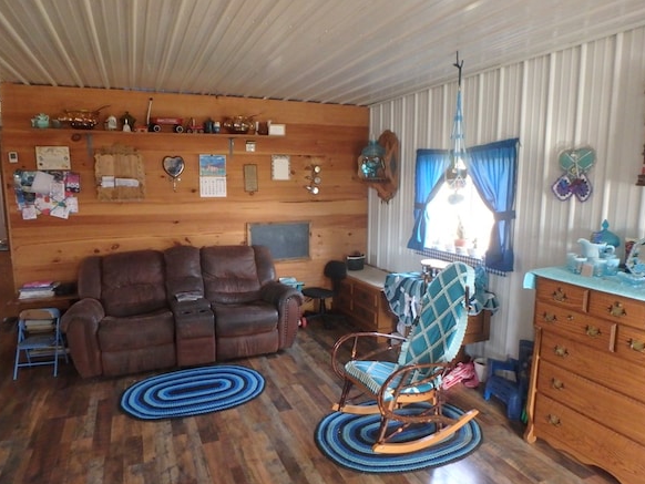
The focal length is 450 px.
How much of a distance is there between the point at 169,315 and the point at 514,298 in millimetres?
2793

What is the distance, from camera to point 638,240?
2486 millimetres

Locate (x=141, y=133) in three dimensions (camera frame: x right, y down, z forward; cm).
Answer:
(-172, -103, 427)

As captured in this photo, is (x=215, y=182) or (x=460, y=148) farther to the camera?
(x=215, y=182)

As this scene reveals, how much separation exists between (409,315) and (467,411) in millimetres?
940

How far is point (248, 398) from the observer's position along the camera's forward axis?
3.30 m

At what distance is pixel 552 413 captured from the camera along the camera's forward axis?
266 centimetres

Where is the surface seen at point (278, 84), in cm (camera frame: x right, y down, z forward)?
(-40, -144, 412)

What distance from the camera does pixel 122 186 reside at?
4370 millimetres

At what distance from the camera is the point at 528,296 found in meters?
3.35

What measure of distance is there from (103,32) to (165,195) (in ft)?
6.51

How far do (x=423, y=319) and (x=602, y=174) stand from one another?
1.42m

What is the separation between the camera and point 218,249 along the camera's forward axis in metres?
4.55

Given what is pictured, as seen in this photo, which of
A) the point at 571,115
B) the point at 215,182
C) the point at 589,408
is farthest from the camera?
the point at 215,182

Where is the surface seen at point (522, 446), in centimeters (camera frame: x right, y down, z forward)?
(121, 124, 274)

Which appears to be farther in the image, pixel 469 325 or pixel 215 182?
pixel 215 182

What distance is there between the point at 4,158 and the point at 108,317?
5.75 ft

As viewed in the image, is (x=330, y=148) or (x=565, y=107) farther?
(x=330, y=148)

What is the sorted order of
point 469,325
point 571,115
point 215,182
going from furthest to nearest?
point 215,182, point 469,325, point 571,115

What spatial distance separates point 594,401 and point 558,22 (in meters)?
2.09

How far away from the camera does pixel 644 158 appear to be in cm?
256

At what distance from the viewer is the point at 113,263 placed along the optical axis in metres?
4.14

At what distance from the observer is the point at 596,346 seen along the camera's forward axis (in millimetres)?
2394
